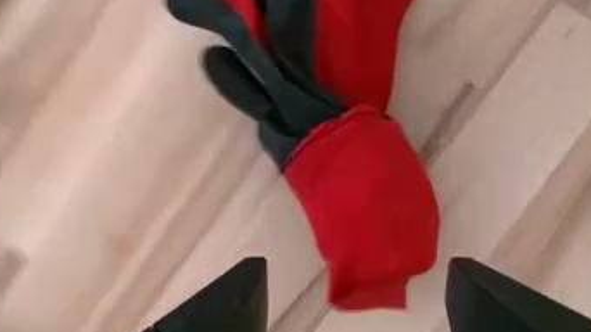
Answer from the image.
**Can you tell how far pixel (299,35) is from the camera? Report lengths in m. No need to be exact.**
around 0.19 metres

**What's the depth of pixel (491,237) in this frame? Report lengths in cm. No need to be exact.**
around 23 centimetres

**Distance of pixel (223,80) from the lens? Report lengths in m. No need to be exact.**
around 0.20 metres

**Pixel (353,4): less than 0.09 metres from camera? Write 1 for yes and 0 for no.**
0

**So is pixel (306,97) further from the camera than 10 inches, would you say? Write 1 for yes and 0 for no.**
0

